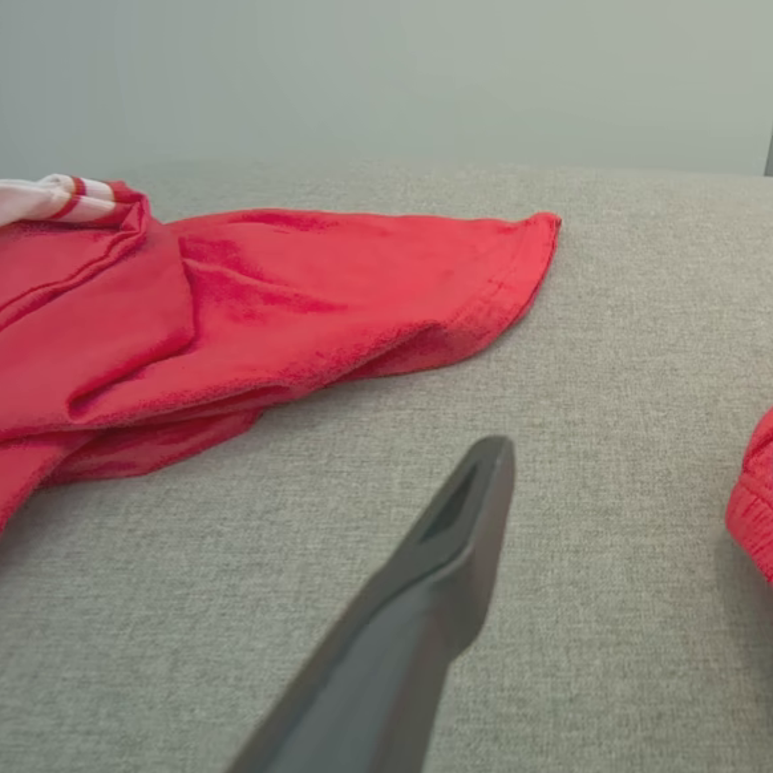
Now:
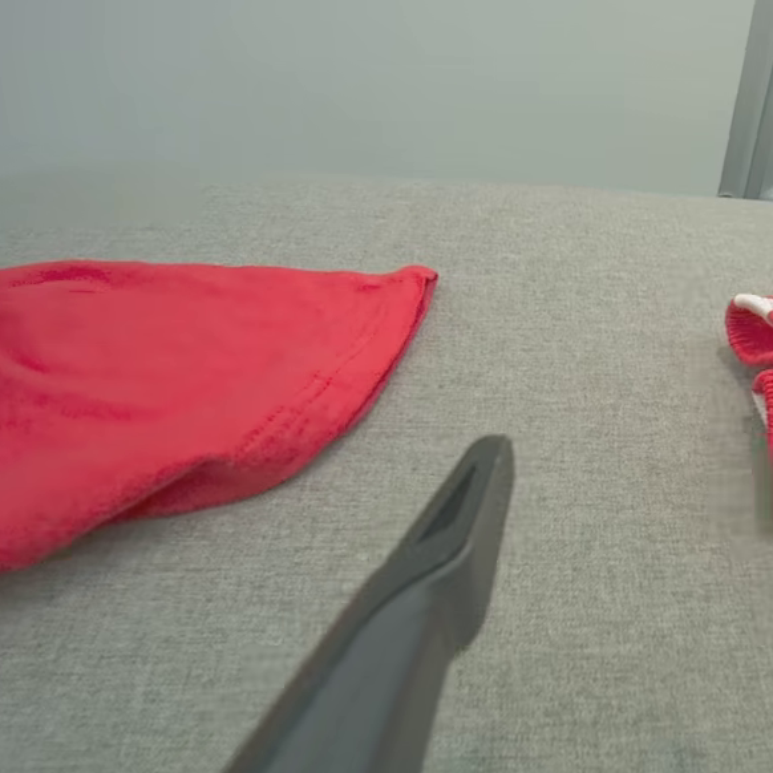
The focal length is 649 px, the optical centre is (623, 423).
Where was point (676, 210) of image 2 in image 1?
[744, 180]
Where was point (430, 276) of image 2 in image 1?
[557, 221]
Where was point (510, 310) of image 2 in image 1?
[622, 247]
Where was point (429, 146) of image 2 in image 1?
[498, 152]
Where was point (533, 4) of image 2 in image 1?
[594, 22]
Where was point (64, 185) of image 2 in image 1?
[231, 162]
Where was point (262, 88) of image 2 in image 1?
[352, 101]
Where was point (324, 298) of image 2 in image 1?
[473, 237]
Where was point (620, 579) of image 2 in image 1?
[745, 421]
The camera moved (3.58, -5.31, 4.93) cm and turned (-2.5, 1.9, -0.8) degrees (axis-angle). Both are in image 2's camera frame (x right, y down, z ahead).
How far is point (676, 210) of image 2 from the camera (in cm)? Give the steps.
Same point in image 1: (744, 180)
Lens distortion: small
Without the rotation = (744, 180) rotated by (2.5, -1.9, 0.8) degrees = (727, 150)
Parallax in y = 150 - 210 = -60 px
Pixels from centre = 150 - 423 = -273 px
Depth = (focal length × move down - pixels from centre × move ahead) / parallax = (649 × (-5.31) - (-273) × 4.93) / (-60) = (-3446.19 - (-1345.89)) / (-60) = -2100.3 / (-60) = 35.0 cm
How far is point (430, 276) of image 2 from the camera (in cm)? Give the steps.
Same point in image 1: (557, 221)
Lens distortion: small
Without the rotation = (557, 221) rotated by (2.5, -1.9, 0.8) degrees = (537, 188)
Parallax in x = 537 - 430 = 107 px
Pixels from centre = 537 - 623 = -86 px
Depth = (focal length × move right - pixels from centre × move ahead) / parallax = (649 × 3.58 - (-86) × 4.93) / 107 = (2323.42 - (-423.98)) / 107 = 2747.4 / 107 = 25.7 cm
